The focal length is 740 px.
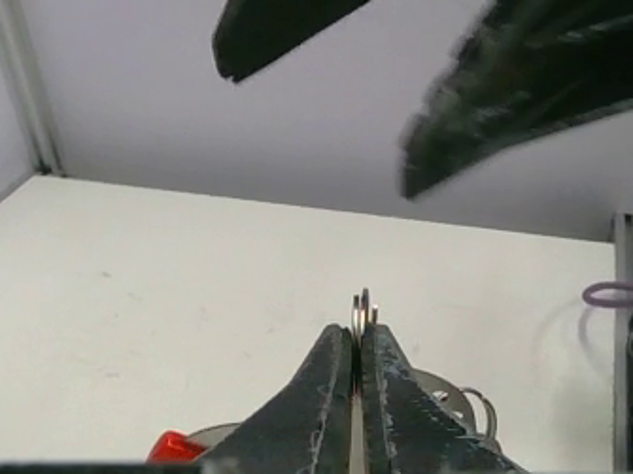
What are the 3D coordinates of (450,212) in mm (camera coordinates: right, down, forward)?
(160, -29, 873)

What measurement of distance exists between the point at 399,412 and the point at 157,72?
829mm

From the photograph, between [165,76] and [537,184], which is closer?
[537,184]

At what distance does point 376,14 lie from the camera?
0.74 meters

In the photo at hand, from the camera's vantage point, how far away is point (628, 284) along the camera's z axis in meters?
0.68

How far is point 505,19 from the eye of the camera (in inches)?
5.65

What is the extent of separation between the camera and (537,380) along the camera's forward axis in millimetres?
602

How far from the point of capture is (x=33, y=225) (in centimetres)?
85.6

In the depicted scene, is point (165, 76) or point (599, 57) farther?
point (165, 76)

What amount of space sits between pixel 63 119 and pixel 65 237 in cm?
20.7

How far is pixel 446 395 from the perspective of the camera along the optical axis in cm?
59.6

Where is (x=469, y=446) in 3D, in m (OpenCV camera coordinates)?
(0.017, 0.024, 0.083)

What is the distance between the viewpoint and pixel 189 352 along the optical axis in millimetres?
662

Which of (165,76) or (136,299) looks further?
(165,76)

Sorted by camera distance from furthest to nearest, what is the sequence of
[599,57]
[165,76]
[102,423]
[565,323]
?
1. [165,76]
2. [565,323]
3. [102,423]
4. [599,57]

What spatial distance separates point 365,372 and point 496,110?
0.07 metres

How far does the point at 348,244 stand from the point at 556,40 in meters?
0.63

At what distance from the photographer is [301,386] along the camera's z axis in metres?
0.11

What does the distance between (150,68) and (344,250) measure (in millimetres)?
322

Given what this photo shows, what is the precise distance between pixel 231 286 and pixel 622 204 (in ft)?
1.41

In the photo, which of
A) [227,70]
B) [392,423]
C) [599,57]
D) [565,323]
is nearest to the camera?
[392,423]

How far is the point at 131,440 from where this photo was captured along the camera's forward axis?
583 mm

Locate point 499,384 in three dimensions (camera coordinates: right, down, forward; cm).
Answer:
(15.2, 12.2, 60.3)
